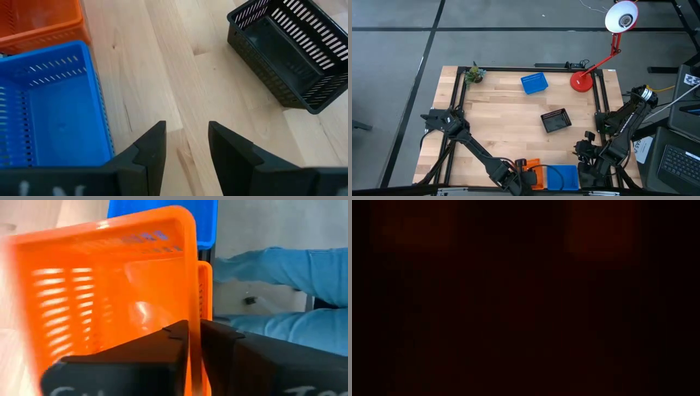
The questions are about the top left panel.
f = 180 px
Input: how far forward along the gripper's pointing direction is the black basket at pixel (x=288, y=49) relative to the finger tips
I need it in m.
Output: 0.188 m
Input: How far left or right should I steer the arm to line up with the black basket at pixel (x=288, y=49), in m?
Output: right: 0.169 m
